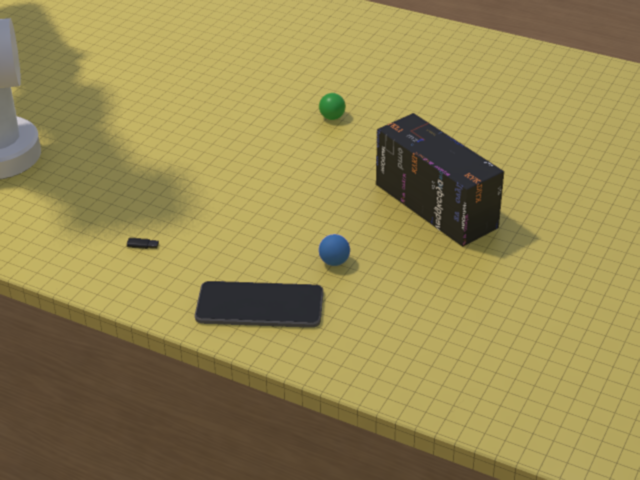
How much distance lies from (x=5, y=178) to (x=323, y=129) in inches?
17.91

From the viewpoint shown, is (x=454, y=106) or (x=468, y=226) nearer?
(x=468, y=226)

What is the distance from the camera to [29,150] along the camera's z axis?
5.631ft

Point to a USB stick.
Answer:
(142, 243)

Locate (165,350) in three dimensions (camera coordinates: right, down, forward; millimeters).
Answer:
(-183, 131, 1469)

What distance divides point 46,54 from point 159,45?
7.09 inches

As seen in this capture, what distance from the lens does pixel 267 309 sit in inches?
58.35

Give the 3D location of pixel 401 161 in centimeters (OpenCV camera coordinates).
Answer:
(10.6, -10.2, 161.9)

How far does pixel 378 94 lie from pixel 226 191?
327mm

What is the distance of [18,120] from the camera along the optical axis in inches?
69.56

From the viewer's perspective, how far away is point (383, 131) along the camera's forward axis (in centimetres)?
163.0

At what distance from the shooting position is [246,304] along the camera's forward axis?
149.0 centimetres

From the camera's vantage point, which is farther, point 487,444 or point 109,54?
point 109,54

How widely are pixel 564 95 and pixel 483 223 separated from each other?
379 mm

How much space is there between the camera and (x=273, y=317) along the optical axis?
1.471 m

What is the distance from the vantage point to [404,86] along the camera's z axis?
1.894 meters

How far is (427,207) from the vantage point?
5.290 ft

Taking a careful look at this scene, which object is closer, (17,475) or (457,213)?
(457,213)
